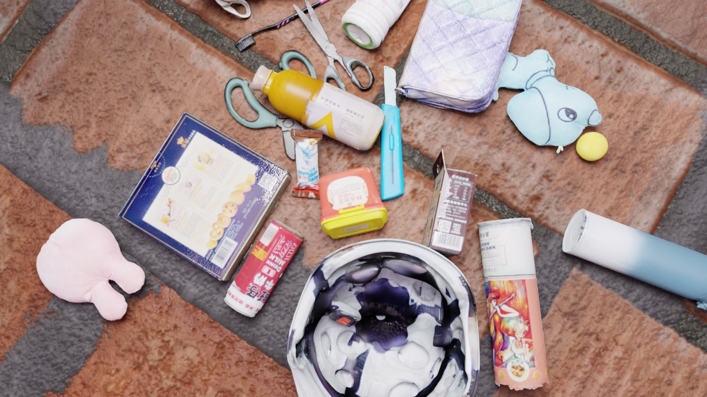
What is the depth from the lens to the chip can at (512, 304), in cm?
67.4
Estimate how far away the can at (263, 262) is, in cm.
71.0
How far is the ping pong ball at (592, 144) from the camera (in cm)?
71.0
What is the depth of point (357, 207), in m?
0.663
